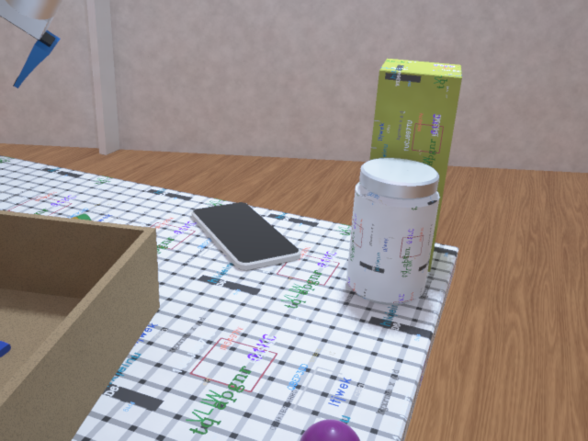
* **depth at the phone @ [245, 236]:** 63 centimeters
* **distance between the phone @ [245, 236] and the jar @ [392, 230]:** 19 centimeters
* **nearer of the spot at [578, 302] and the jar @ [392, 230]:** the jar @ [392, 230]
